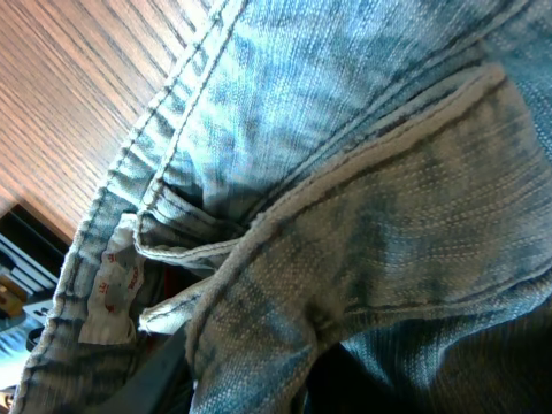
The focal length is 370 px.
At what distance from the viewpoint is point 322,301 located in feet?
0.25

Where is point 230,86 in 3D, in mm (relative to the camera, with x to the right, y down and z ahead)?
(-12, -33, 101)

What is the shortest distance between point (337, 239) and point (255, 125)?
0.05 metres

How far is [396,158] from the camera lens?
0.07 meters

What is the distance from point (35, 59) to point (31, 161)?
63 millimetres

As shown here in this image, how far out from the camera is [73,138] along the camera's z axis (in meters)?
0.15

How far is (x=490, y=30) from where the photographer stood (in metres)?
0.07

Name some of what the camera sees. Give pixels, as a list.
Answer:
- white label (113, 292)

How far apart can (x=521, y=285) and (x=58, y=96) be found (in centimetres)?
15.6

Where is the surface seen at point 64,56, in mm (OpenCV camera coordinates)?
(-73, -52, 124)

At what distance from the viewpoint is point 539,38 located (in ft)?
0.23

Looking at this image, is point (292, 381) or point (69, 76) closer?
point (292, 381)

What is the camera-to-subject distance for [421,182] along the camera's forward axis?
0.07 m

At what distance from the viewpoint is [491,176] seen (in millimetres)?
67

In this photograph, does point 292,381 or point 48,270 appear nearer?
point 292,381

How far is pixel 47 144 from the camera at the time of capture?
0.525 feet

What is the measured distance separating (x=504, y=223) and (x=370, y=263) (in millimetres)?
25

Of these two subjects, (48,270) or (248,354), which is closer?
(248,354)
